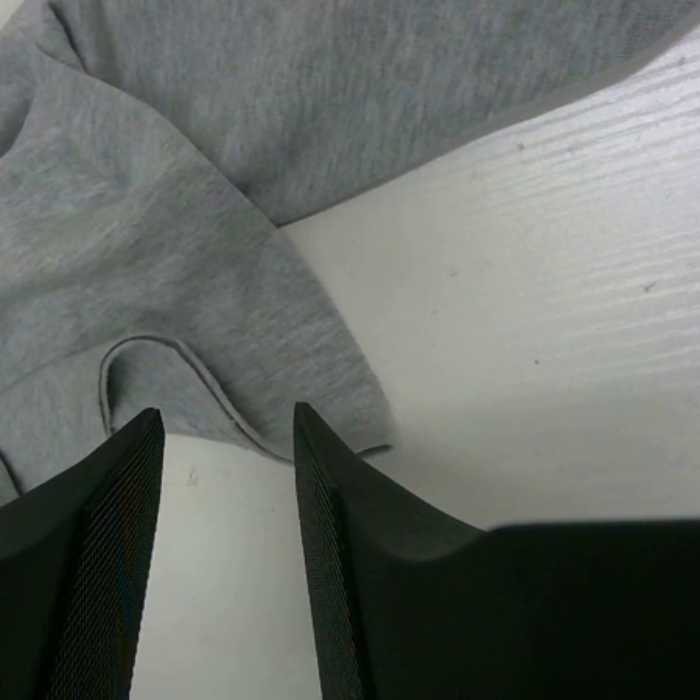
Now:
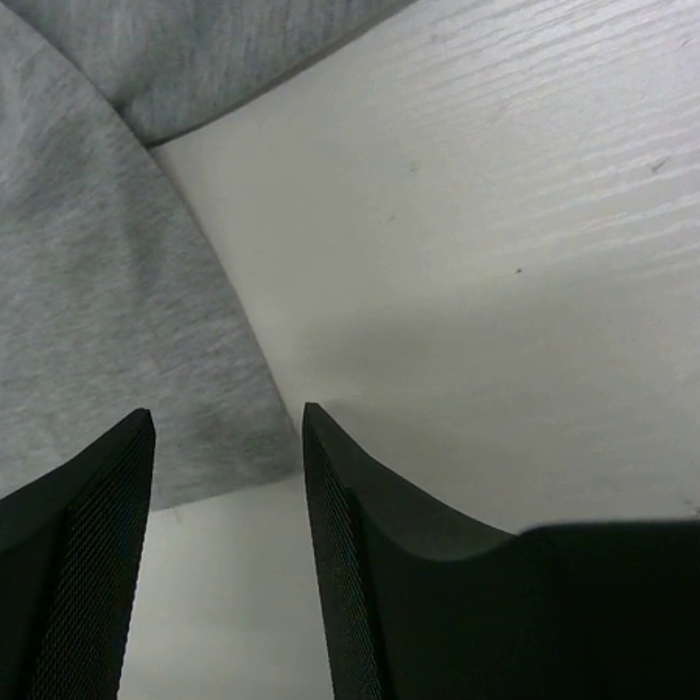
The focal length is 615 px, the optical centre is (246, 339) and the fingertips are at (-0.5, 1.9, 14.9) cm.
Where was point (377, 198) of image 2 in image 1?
[424, 293]
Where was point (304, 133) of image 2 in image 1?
[369, 236]
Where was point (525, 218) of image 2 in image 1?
[542, 319]
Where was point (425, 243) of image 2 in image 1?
[461, 332]
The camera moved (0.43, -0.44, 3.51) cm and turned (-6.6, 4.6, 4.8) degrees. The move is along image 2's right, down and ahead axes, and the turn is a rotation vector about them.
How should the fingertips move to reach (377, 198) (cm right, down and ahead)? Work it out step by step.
Same point in image 1: (424, 293)
Lens distortion: small
Corrected for the turn = (424, 293) rotated by (6.6, -4.6, -4.8) degrees = (367, 210)
Shift in y = 210 - 198 = 12 px
Pixels from centre = 210 - 339 = -129 px
Depth = (focal length * move down - pixels from centre * move ahead) / shift = (615 * (-0.44) - (-129) * 3.51) / 12 = (-270.6 - (-452.79)) / 12 = 182.19 / 12 = 15.2 cm
Right of the camera = (x - centre x) * depth / focal length = (377 - 246) * 15.2 / 615 = 3.2 cm
Down from the camera = (y - centre y) * depth / focal length = (198 - 339) * 15.2 / 615 = -3.5 cm
Offset = (right, down, depth) - fingertips = (3.2, -3.5, 15.2) - (-0.5, 1.9, 14.9) = (3.7, -5.4, 0.3) cm
Between the fingers? no
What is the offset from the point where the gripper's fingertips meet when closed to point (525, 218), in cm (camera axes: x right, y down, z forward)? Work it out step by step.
Same point in image 1: (542, 319)
Lens distortion: small
Corrected for the turn = (542, 319) rotated by (6.6, -4.6, -4.8) degrees = (481, 227)
Shift in x = 481 - 525 = -44 px
Pixels from centre = 481 - 246 = 235 px
Depth = (focal length * move right - pixels from centre * move ahead) / shift = (615 * 0.43 - 235 * 3.51) / (-44) = (264.45 - 824.85) / (-44) = -560.4 / (-44) = 12.7 cm
Right of the camera = (x - centre x) * depth / focal length = (525 - 246) * 12.7 / 615 = 5.8 cm
Down from the camera = (y - centre y) * depth / focal length = (218 - 339) * 12.7 / 615 = -2.5 cm
Offset = (right, down, depth) - fingertips = (5.8, -2.5, 12.7) - (-0.5, 1.9, 14.9) = (6.3, -4.4, -2.2) cm
Between the fingers? no
